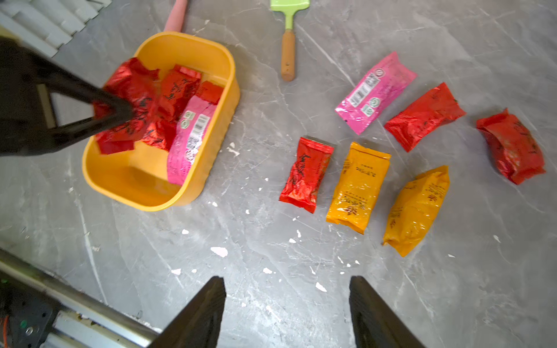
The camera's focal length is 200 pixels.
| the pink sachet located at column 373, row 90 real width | 5.6 cm |
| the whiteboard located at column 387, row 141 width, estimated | not visible |
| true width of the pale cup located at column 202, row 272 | not found |
